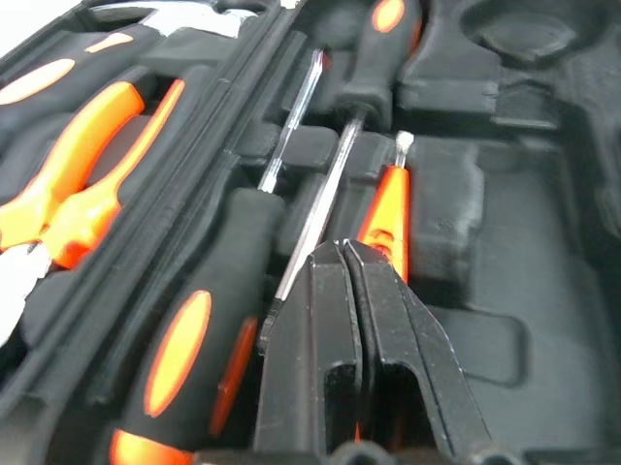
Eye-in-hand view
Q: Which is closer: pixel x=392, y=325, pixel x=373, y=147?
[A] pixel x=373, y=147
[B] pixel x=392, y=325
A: B
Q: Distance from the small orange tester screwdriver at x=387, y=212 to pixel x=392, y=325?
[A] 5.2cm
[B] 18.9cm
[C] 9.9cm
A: A
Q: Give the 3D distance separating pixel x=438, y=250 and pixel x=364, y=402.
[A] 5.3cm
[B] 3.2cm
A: A
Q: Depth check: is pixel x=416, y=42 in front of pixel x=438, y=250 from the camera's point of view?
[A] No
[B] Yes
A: A
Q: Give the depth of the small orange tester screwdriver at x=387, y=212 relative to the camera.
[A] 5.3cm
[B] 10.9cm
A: B
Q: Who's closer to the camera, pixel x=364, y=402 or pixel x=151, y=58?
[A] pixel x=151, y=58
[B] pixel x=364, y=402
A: B
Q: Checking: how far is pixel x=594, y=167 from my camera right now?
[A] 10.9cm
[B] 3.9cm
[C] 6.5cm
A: A
